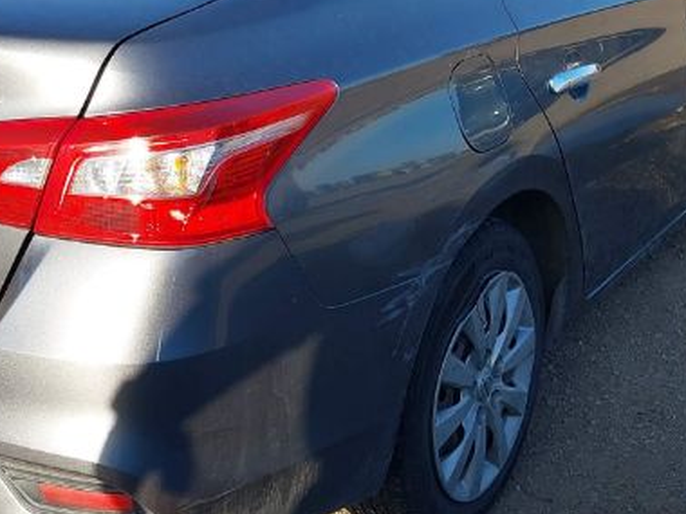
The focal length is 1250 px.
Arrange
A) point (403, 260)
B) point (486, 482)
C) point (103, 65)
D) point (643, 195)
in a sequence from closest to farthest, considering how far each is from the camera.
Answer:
point (103, 65), point (403, 260), point (486, 482), point (643, 195)

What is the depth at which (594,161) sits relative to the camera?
320 centimetres

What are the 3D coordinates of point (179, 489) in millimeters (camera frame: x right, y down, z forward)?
(-275, 389, 2126)

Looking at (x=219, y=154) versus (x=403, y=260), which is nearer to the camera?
(x=219, y=154)

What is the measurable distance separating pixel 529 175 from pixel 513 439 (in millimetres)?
667

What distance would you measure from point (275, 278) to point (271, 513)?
0.45 metres

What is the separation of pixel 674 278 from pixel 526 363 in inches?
59.1

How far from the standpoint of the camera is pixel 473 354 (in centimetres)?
287

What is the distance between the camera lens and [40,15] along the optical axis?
2.12 metres

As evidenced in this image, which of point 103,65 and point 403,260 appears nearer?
point 103,65

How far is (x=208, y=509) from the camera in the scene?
7.16ft

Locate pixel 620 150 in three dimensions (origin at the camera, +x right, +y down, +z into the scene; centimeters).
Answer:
(71, -28, 334)

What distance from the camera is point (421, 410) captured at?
8.63 ft

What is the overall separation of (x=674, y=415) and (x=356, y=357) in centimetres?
151

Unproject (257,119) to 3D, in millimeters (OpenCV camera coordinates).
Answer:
(-143, -229, 2088)

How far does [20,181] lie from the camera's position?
2020mm

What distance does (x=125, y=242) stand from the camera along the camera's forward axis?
201 centimetres

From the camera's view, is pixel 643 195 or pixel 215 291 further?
pixel 643 195

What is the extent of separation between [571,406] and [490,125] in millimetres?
1190

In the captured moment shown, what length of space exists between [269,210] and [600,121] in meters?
1.34

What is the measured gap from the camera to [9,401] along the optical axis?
2.06 meters

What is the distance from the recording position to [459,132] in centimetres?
258

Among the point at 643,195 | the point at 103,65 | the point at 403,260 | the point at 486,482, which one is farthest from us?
the point at 643,195
